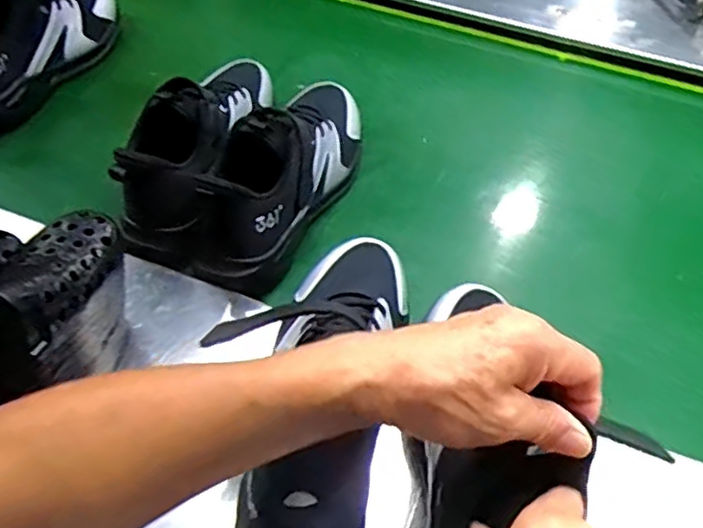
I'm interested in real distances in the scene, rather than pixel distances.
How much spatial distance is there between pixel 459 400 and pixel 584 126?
643 millimetres

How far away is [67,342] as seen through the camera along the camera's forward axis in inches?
17.20

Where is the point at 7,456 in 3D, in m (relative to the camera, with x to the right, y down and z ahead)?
(-0.145, 0.081, 0.275)

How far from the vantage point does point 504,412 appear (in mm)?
315

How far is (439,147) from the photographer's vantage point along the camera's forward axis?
826 millimetres

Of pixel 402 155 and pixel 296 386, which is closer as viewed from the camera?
pixel 296 386

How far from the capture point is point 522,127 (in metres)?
0.86

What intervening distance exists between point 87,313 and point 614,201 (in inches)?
22.02

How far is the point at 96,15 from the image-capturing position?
2.759 feet

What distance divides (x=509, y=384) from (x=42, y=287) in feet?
0.95

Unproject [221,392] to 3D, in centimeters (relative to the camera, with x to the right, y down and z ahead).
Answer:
(-6.0, 6.0, 30.2)

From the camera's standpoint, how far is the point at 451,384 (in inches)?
12.11

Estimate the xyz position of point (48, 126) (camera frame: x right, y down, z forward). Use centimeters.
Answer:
(-36.2, -16.4, 78.0)

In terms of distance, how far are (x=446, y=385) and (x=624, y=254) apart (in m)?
0.42

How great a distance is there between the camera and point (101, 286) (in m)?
0.46

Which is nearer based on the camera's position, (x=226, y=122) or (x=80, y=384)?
(x=80, y=384)

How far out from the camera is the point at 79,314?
0.44 m

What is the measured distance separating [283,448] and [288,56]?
0.67 m

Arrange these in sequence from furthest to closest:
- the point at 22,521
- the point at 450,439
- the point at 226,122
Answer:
the point at 226,122 > the point at 450,439 > the point at 22,521

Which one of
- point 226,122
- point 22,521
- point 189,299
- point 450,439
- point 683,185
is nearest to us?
point 22,521

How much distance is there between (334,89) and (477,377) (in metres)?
0.51

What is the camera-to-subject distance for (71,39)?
0.79 metres
